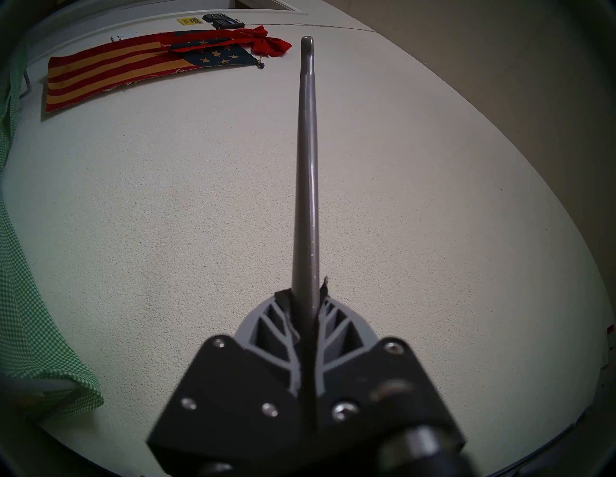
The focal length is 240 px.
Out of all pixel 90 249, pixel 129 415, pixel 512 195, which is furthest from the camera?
pixel 512 195

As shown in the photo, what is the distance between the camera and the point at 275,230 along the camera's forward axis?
49.6cm

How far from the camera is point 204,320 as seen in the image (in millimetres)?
373

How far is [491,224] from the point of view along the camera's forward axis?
76.5 centimetres

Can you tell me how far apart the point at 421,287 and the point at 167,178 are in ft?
2.042

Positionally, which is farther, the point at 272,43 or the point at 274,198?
the point at 272,43

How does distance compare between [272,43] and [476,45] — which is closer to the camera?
[272,43]

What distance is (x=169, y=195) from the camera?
462mm

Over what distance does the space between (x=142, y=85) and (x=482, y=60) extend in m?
1.875

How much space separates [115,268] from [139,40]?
895 millimetres

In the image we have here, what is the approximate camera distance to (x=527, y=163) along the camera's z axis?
1.287 metres

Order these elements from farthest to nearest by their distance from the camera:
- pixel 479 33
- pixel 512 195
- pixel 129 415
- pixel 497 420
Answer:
pixel 479 33 > pixel 512 195 > pixel 497 420 > pixel 129 415

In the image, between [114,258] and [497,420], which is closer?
[114,258]

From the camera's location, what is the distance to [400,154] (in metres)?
0.784

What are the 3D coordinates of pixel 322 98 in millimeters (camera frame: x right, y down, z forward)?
(64, -490, 815)

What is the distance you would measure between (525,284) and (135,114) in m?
1.292

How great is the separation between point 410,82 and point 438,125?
0.397m

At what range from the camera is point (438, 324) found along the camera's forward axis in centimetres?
49.8

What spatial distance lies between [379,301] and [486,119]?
5.554 ft

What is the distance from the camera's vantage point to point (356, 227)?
564 mm

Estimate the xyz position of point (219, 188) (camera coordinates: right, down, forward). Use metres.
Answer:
(-0.187, -0.100, 0.506)

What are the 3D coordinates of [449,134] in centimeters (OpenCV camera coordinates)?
(67.6, -46.4, 101.3)

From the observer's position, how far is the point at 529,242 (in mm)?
811
